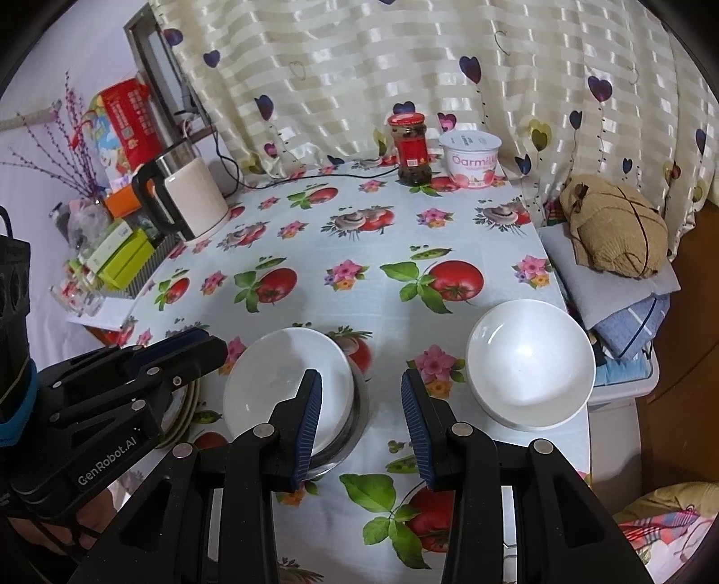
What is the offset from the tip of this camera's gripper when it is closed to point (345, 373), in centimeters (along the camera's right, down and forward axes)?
(-1.1, 1.3, 6.6)

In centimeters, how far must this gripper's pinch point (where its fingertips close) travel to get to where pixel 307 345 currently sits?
10.1

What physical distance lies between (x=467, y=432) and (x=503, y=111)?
54.4cm

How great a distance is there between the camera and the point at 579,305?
17.14 inches

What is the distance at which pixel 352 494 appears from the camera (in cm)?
19.5

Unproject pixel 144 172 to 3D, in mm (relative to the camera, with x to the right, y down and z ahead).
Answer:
(-430, -266, 381)

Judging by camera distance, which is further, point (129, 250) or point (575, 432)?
point (129, 250)

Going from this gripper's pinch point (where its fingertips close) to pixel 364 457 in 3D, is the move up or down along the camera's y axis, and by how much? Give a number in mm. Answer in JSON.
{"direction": "down", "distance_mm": 96}

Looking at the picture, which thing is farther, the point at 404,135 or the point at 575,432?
the point at 404,135

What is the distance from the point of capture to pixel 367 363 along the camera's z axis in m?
0.28

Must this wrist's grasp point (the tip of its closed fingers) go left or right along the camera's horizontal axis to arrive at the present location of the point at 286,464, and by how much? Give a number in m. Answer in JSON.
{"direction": "left", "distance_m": 0.021}

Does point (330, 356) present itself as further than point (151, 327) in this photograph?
No

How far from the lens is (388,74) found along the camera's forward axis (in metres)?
0.40

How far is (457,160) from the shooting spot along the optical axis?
0.40 metres

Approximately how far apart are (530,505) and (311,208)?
0.54 meters

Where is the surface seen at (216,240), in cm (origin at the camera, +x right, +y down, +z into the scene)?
(-31.2, -14.2, 53.6)

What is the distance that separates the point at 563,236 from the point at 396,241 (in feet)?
1.41

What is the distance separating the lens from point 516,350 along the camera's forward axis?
215 millimetres

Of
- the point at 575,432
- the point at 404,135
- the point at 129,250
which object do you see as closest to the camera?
the point at 575,432

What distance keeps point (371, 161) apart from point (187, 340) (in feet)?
1.93

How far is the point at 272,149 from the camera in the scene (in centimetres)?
61.2

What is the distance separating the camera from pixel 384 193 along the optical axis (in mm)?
485

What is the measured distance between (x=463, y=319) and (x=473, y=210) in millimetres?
214

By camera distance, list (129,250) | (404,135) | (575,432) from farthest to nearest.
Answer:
(129,250), (404,135), (575,432)

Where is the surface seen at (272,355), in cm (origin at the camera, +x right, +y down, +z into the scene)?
(-7.3, 4.3, 22.5)

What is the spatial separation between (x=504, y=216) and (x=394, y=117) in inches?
9.93

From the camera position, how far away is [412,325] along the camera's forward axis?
0.29m
